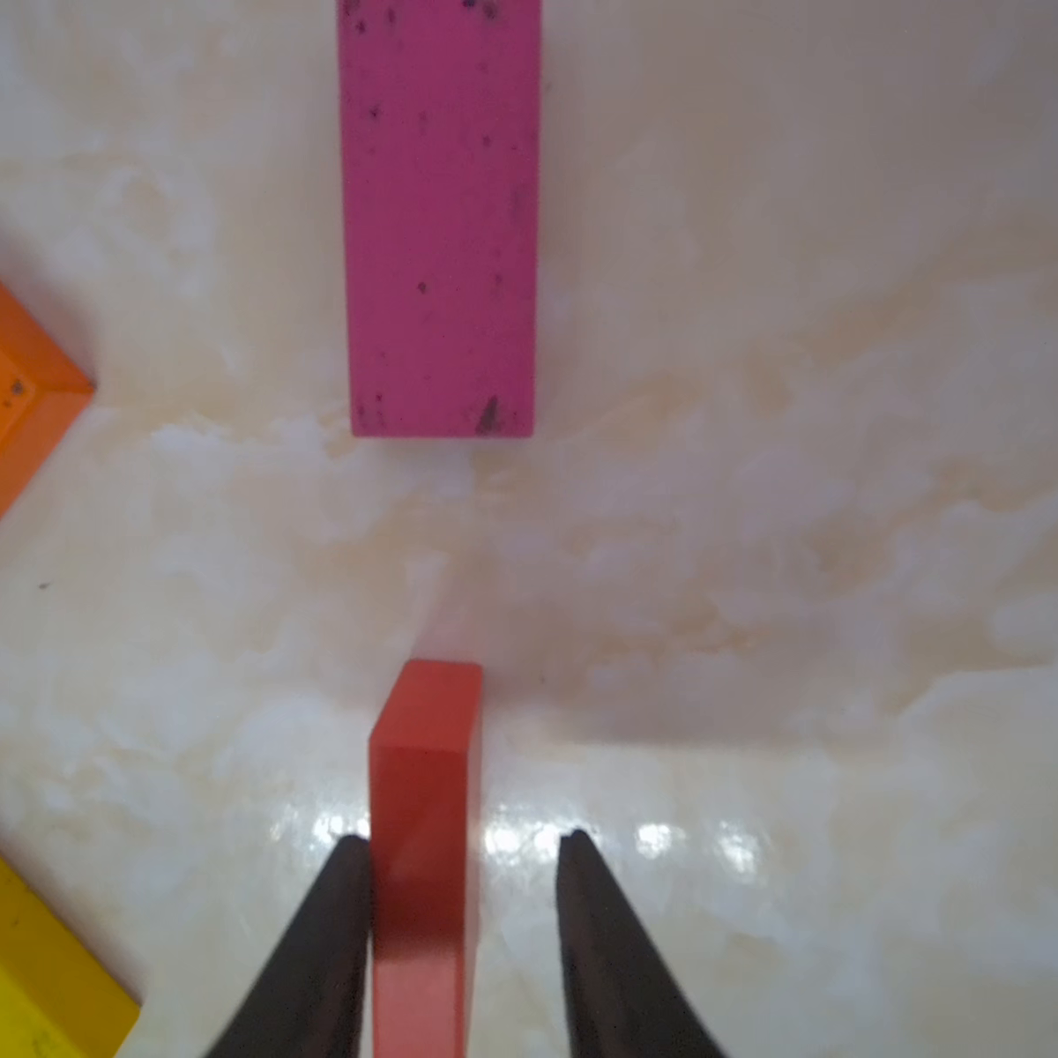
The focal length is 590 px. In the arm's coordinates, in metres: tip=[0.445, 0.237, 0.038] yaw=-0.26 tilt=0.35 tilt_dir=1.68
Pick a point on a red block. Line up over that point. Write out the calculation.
Red block: at (425, 778)
Going straight down, the gripper lands at: (456, 868)
Error right in the image ≈ -0.004 m
Error up in the image ≈ 0.019 m
Image right, in the arm's axes = (cos(yaw), sin(yaw)) = (cos(-0.26), sin(-0.26)) = (0.966, -0.257)
Image up, in the arm's axes = (-sin(yaw), cos(yaw)) = (0.257, 0.966)
Move = error right · image right + error up · image up = -0.004 · (0.966, -0.257) + 0.019 · (0.257, 0.966) = (0.001, 0.019) m
Target = tip + move = (0.445, 0.237) + (0.001, 0.019) = (0.446, 0.256) m
Distance to move = √(0.001² + 0.019²) = 0.019 m
Lined up before the move (within 0.02 m)? 0.019 < 0.02, so yes
